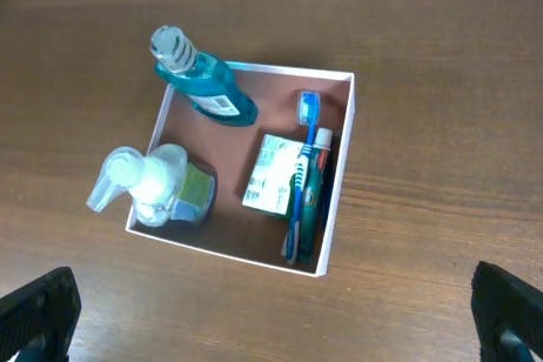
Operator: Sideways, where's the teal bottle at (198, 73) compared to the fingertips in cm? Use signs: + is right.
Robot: -6.0
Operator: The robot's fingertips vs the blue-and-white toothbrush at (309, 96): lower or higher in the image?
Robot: lower
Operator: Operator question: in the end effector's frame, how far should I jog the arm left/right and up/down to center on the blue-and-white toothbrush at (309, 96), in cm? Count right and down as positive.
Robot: (5.0, 4.9)
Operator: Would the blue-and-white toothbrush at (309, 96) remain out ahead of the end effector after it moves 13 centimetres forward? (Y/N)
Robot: Y
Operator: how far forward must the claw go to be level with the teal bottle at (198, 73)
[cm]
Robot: 27.9
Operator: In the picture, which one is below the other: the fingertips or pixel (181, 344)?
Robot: pixel (181, 344)
